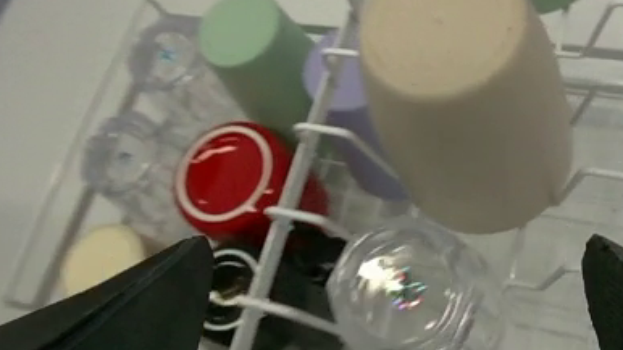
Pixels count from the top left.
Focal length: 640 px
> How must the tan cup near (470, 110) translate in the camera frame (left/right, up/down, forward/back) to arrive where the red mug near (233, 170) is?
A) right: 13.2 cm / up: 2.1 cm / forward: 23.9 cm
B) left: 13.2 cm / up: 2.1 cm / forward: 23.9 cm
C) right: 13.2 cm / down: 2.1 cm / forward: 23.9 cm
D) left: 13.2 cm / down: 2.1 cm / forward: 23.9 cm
D
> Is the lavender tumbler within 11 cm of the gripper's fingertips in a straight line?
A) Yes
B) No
B
